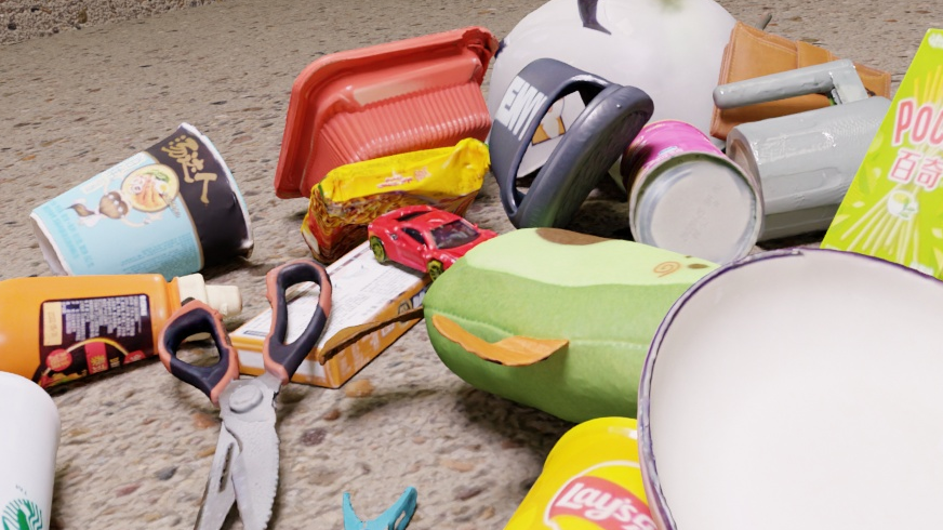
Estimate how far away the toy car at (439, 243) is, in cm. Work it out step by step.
Edge pixels: (367, 228), (496, 235)
Actual size parallel to the image plane ≈ 8.0 cm
Size in the image = √((496 - 367)² + (235 - 228)²) = 129 px
Focal length ≈ 990 px
Distance from the camera = focal length × actual size / size in the image = 990 × 8.0 / 129 = 61.4 cm
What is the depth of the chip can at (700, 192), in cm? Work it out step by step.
Edge pixels: (691, 125), (692, 256)
Actual size parallel to the image plane ≈ 8.2 cm
Size in the image = √((692 - 691)² + (256 - 125)²) = 131 px
Distance from the camera = focal length × actual size / size in the image = 990 × 8.2 / 131 = 62.0 cm
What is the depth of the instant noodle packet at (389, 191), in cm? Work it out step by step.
Edge pixels: (301, 227), (489, 157)
Actual size parallel to the image plane ≈ 14.4 cm
Size in the image = √((489 - 301)² + (227 - 157)²) = 201 px
Distance from the camera = focal length × actual size / size in the image = 990 × 14.4 / 201 = 70.9 cm
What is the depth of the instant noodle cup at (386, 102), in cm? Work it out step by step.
Edge pixels: (276, 195), (497, 40)
Actual size parallel to the image plane ≈ 20.9 cm
Size in the image = √((497 - 276)² + (195 - 40)²) = 270 px
Distance from the camera = focal length × actual size / size in the image = 990 × 20.9 / 270 = 76.6 cm
